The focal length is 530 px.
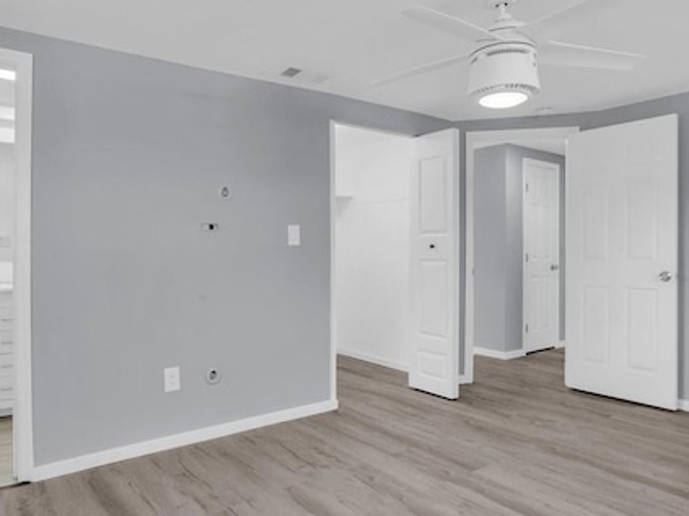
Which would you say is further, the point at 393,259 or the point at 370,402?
the point at 393,259

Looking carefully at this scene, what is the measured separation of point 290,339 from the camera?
3615mm

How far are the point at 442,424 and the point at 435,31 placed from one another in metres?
2.42

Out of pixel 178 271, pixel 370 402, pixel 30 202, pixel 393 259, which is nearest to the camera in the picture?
pixel 30 202

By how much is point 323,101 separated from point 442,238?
141cm

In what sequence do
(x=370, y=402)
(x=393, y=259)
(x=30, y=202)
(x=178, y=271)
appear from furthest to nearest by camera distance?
(x=393, y=259), (x=370, y=402), (x=178, y=271), (x=30, y=202)

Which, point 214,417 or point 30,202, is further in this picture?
point 214,417

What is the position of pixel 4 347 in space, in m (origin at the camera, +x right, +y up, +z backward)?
(-2.36, -0.62, -3.51)

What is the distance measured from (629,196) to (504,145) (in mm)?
1882

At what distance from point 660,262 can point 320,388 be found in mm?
2631

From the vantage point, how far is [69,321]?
271cm

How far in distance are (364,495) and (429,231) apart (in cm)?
235

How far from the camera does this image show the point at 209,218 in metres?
3.22

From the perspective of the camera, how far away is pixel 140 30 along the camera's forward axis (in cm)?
264

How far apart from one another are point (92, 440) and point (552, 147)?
5.42m

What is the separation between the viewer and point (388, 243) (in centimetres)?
538

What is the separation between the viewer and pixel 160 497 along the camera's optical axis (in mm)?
2427

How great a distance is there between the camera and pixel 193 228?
10.4 feet

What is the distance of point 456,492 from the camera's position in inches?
101

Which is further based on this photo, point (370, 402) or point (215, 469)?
point (370, 402)

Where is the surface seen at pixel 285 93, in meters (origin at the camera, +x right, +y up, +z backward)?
(-0.40, 1.12, -3.57)

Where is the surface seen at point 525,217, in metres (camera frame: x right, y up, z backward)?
(1.99, 0.45, -6.04)

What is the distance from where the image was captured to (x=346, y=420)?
142 inches
